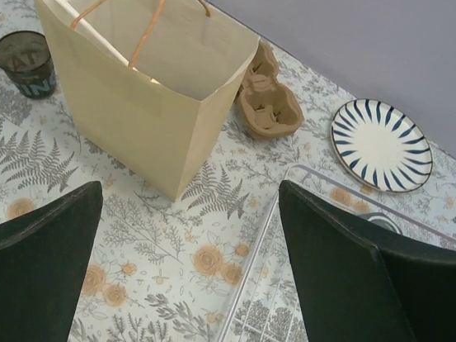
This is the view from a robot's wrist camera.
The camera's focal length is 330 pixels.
the bag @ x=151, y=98 offset left or right of the gripper: left: 3.9cm
